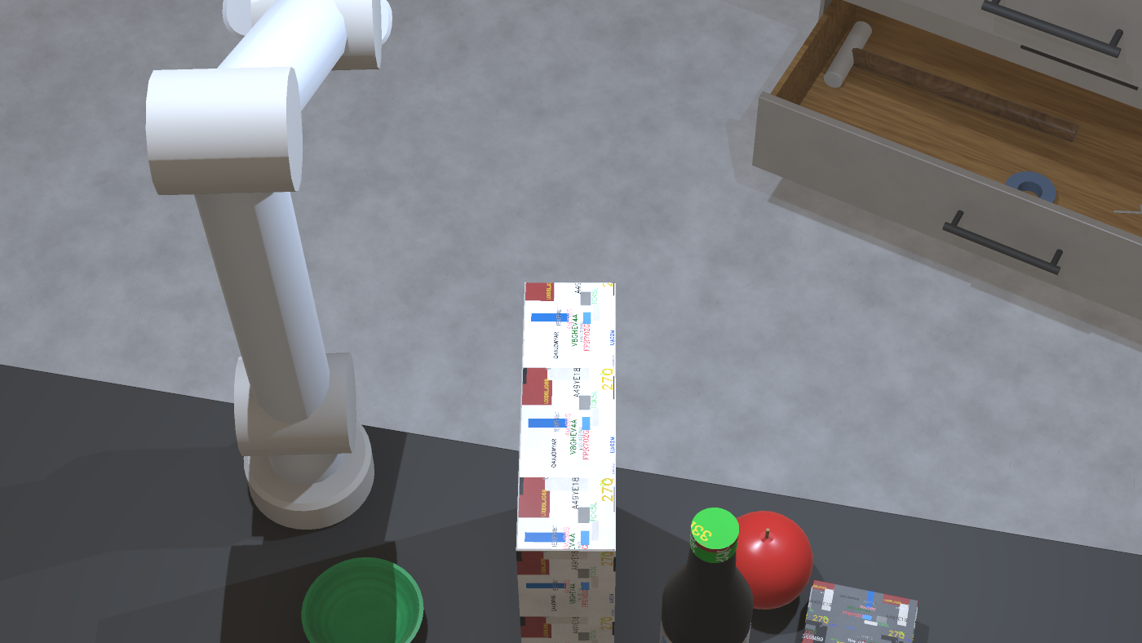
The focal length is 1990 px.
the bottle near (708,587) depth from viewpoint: 4.2 ft
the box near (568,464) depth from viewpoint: 4.0 ft
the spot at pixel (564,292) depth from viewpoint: 4.2 ft
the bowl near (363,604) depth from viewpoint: 4.8 ft
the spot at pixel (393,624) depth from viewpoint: 4.8 ft
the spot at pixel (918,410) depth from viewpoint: 8.5 ft
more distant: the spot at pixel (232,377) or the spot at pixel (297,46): The spot at pixel (232,377)
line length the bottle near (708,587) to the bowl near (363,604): 1.0 ft
